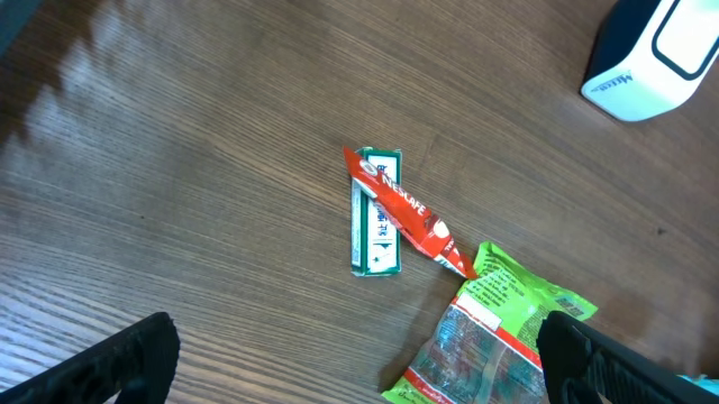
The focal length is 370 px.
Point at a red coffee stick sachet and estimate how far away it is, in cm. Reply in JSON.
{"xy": [406, 213], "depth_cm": 27.8}
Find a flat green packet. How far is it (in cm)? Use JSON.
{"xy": [376, 229], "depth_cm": 27.2}
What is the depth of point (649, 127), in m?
0.42
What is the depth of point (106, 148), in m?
0.24
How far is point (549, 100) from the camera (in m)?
0.37
